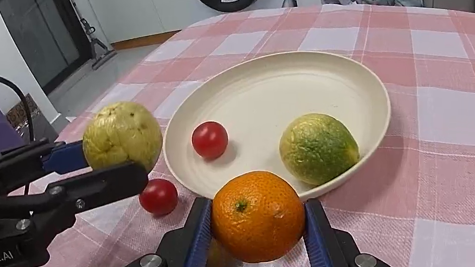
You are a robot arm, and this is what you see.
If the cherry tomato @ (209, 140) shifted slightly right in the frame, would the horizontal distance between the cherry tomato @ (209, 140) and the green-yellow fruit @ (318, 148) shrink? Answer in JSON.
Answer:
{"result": "yes"}
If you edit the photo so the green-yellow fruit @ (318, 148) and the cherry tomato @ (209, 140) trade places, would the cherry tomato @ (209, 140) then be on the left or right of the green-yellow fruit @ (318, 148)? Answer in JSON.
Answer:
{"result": "right"}
